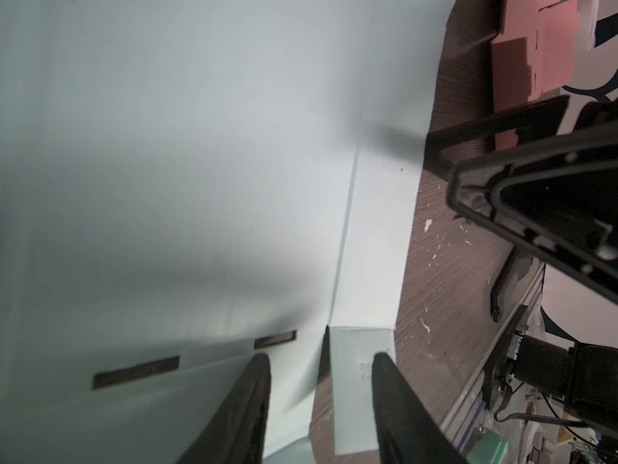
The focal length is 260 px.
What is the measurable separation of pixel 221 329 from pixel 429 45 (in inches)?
6.79

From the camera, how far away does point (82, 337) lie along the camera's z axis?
6.7 cm

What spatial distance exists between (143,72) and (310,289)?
8.9cm

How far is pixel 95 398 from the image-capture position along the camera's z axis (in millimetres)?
70

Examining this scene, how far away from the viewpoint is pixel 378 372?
0.086 meters

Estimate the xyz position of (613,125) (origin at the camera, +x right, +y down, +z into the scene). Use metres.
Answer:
(0.090, -0.030, 0.072)

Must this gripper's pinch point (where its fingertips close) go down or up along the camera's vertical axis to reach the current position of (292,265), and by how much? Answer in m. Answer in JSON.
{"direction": "up", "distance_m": 0.035}

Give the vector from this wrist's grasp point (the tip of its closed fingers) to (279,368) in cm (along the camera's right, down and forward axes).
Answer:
(-1.5, 0.6, 1.4)

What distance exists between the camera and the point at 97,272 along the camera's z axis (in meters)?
0.066

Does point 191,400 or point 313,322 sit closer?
point 191,400

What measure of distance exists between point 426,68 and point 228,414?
0.176 metres

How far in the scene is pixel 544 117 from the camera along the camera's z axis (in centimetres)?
12.9

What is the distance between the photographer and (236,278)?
0.298 ft

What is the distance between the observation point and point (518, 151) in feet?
0.272

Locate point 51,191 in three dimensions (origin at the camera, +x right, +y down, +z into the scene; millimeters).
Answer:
(-56, -8, 58)

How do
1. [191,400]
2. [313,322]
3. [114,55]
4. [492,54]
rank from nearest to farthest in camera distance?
1. [114,55]
2. [191,400]
3. [313,322]
4. [492,54]

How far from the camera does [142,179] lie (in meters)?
0.068

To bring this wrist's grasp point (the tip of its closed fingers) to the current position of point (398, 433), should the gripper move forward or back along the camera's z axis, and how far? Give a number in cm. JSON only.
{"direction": "back", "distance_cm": 3.0}

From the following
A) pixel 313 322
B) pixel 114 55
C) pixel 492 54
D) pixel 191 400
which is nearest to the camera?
pixel 114 55

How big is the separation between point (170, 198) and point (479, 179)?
10.1cm

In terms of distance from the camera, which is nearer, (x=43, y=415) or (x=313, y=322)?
(x=43, y=415)

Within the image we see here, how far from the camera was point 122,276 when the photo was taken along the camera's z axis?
0.228 feet

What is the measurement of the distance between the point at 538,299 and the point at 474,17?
605 mm

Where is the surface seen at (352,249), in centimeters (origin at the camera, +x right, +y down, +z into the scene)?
(2.1, 0.8, 12.7)

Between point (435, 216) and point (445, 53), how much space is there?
3.92 inches

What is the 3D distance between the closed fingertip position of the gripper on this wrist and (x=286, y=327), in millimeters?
20

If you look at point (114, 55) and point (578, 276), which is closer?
point (114, 55)
